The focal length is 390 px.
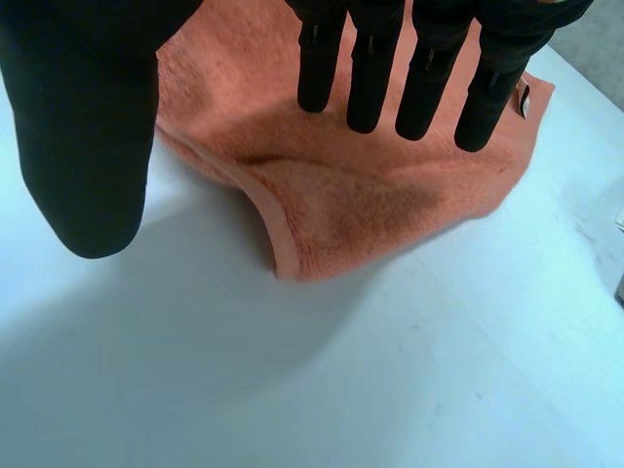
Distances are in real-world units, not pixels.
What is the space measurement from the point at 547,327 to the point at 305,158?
160mm

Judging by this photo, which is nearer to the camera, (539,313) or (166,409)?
(166,409)

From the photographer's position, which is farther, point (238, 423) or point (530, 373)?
point (530, 373)

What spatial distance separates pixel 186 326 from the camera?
0.134m

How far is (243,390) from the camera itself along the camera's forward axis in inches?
5.16

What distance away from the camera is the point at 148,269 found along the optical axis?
0.138 m

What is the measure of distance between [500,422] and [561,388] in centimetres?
4.9

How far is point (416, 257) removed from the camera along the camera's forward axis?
19.3 cm

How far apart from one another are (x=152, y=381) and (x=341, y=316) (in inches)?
2.94

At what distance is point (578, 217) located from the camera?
11.31 inches

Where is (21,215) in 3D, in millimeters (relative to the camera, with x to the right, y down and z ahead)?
(-99, -5, 132)

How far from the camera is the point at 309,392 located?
5.48 inches

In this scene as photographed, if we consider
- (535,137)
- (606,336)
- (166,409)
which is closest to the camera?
(166,409)

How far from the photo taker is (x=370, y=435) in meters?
0.140

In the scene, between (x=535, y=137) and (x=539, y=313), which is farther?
(x=535, y=137)

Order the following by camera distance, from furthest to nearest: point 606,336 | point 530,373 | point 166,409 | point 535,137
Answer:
point 535,137
point 606,336
point 530,373
point 166,409

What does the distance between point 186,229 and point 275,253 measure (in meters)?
0.036

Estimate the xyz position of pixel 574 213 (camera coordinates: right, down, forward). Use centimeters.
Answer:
(20.2, -1.4, 28.9)

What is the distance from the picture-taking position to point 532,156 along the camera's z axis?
311 mm

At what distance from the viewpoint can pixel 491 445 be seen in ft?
0.521

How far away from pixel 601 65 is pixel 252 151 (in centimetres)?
59.7

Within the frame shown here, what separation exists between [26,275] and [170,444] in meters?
0.071

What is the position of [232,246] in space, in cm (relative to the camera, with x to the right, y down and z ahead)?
(-3.1, 0.6, 15.5)
